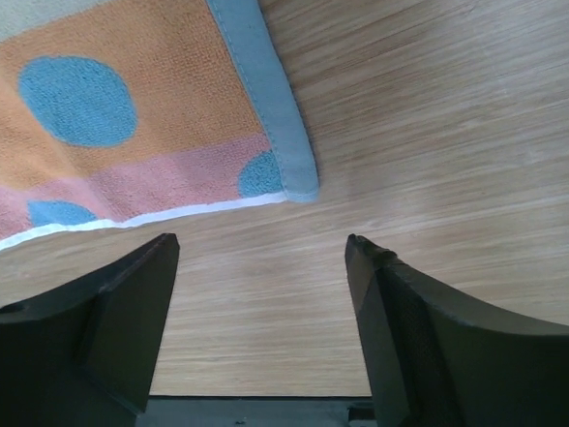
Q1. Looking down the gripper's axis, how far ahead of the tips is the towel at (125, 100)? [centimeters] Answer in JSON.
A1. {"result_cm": 4.4}

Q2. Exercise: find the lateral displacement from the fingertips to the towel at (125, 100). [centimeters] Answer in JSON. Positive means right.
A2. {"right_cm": -5.4}

